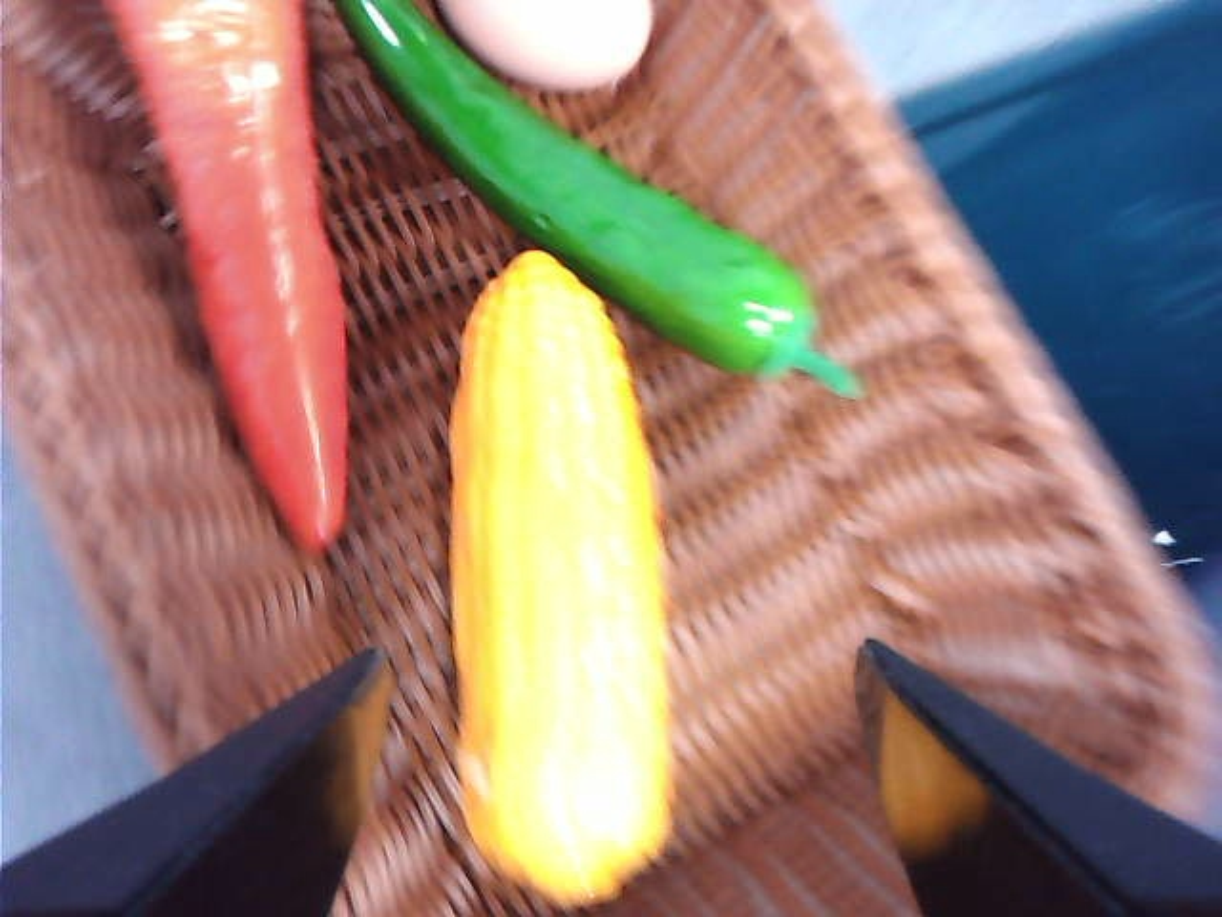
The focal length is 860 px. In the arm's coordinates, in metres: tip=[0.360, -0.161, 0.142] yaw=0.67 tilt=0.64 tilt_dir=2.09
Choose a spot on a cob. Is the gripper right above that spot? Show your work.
Cob: at (611, 767)
Going straight down, the gripper lands at: (602, 679)
Gap right in the image ≈ 0.002 m
Gap up in the image ≈ -0.017 m
Image right, in the arm's axes = (cos(yaw), sin(yaw)) = (cos(0.67), sin(0.67)) = (0.784, 0.621)
Image up, in the arm's axes = (-sin(yaw), cos(yaw)) = (-0.621, 0.784)
Move = gap right × image right + gap up × image up = 0.002 × (0.784, 0.621) + (-0.017) × (-0.621, 0.784) = (0.012, -0.012) m
Goal = tip + move = (0.360, -0.161) + (0.012, -0.012) = (0.372, -0.173) m
Length of the move = √(0.012² + (-0.012)²) = 0.017 m
Lined up (within 0.02 m)? 0.017 < 0.02, so yes
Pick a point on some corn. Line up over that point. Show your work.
Corn: at (556, 595)
Going straight down, the gripper lands at: (602, 679)
Gap right in the image ≈ -0.009 m
Gap up in the image ≈ 0.017 m
Image right, in the arm's axes = (cos(yaw), sin(yaw)) = (cos(0.67), sin(0.67)) = (0.784, 0.621)
Image up, in the arm's axes = (-sin(yaw), cos(yaw)) = (-0.621, 0.784)
Move = gap right × image right + gap up × image up = -0.009 × (0.784, 0.621) + 0.017 × (-0.621, 0.784) = (-0.018, 0.008) m
Goal = tip + move = (0.360, -0.161) + (-0.018, 0.008) = (0.342, -0.153) m
Length of the move = √((-0.018)² + 0.008²) = 0.01970 m
Lined up to begin with (within 0.02 m)? 0.01970 < 0.02, so yes
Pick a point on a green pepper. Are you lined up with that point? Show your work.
Green pepper: at (594, 213)
Going straight down, the gripper lands at: (602, 679)
Gap right in the image ≈ -0.001 m
Gap up in the image ≈ 0.118 m
Image right, in the arm's axes = (cos(yaw), sin(yaw)) = (cos(0.67), sin(0.67)) = (0.784, 0.621)
Image up, in the arm's axes = (-sin(yaw), cos(yaw)) = (-0.621, 0.784)
Move = gap right × image right + gap up × image up = -0.001 × (0.784, 0.621) + 0.118 × (-0.621, 0.784) = (-0.074, 0.092) m
Goal = tip + move = (0.360, -0.161) + (-0.074, 0.092) = (0.286, -0.069) m
Length of the move = √((-0.074)² + 0.092²) = 0.118 m
Lined up (within 0.02 m)? 0.118 ≥ 0.02, so no
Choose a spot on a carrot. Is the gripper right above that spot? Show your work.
Carrot: at (258, 268)
Going straight down, the gripper lands at: (602, 679)
Gap right in the image ≈ -0.078 m
Gap up in the image ≈ 0.091 m
Image right, in the arm's axes = (cos(yaw), sin(yaw)) = (cos(0.67), sin(0.67)) = (0.784, 0.621)
Image up, in the arm's axes = (-sin(yaw), cos(yaw)) = (-0.621, 0.784)
Move = gap right × image right + gap up × image up = -0.078 × (0.784, 0.621) + 0.091 × (-0.621, 0.784) = (-0.118, 0.023) m
Goal = tip + move = (0.360, -0.161) + (-0.118, 0.023) = (0.242, -0.138) m
Length of the move = √((-0.118)² + 0.023²) = 0.120 m
Lined up (within 0.02 m)? 0.120 ≥ 0.02, so no
